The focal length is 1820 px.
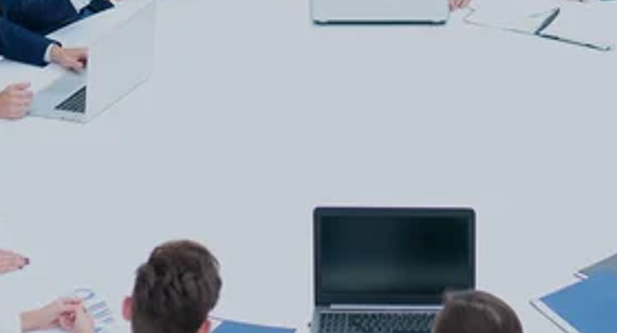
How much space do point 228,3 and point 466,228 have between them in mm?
2150

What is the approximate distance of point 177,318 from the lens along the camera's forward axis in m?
3.62

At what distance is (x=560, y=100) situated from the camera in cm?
540

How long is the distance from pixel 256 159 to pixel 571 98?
101cm

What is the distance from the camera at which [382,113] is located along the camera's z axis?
5.33 meters

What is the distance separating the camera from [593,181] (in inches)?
194

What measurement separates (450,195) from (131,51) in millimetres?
1113

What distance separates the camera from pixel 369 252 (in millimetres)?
4259

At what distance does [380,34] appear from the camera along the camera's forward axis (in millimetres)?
5876

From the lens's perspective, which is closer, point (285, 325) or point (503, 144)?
point (285, 325)

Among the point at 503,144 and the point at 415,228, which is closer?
the point at 415,228

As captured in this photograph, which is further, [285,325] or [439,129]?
[439,129]

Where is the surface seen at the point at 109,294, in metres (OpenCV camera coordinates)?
(-0.48, 0.31, 4.41)

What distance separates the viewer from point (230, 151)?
5.11 meters

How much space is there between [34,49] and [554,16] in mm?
1696

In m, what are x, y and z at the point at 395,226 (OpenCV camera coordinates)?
(0.20, 0.14, 4.22)

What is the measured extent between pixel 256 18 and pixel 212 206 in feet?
4.42

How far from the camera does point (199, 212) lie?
15.7 feet

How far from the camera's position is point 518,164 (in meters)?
5.03

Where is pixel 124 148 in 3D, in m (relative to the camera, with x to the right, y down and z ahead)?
(-0.51, -0.05, 5.11)

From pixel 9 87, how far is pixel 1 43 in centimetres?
42
